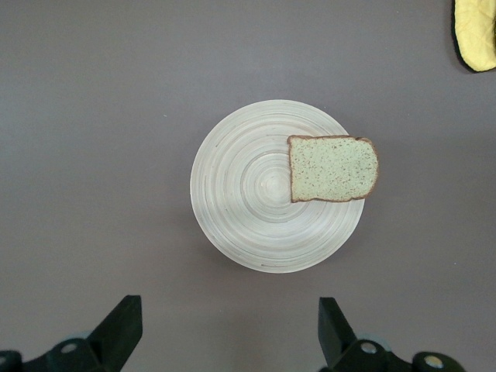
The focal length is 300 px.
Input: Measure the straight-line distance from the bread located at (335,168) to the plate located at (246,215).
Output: Roughly 175 millimeters
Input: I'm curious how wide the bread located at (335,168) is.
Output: Roughly 138 millimeters
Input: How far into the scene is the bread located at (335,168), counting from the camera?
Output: Roughly 490 millimeters
